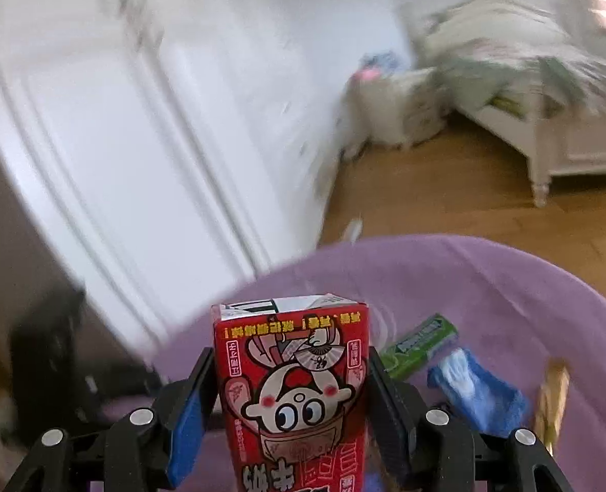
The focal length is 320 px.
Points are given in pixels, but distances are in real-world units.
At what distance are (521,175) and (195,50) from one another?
6.202ft

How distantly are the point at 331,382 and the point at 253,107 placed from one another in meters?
1.266

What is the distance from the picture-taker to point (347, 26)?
268.8 centimetres

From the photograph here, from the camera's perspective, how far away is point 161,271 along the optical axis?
0.584 meters

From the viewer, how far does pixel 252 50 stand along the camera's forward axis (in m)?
1.360

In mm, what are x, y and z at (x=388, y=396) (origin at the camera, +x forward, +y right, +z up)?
(88, 28, -46)

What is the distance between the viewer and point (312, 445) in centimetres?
9.5

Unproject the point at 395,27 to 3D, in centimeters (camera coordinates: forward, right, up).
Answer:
(279.8, 105.5, 246.9)

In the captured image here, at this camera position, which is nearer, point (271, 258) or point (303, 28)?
point (271, 258)

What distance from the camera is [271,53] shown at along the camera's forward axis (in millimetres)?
1686

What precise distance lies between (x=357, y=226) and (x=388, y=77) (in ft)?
5.125

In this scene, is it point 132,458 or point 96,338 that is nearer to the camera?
point 132,458

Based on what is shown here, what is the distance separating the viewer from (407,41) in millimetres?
2892

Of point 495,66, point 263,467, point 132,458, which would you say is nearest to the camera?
point 132,458

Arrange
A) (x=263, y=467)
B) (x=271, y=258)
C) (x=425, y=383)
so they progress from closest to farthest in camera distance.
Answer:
(x=263, y=467) < (x=425, y=383) < (x=271, y=258)

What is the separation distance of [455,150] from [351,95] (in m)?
1.241

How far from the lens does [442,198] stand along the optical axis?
5.627 ft

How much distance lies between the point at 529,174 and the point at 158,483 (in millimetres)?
2196

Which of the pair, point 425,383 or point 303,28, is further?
point 303,28

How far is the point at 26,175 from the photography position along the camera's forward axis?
32.5 centimetres

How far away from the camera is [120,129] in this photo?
1.715ft

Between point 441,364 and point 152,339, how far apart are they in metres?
0.511

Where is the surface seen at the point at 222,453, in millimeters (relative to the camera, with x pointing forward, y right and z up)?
(229, -70, -183)
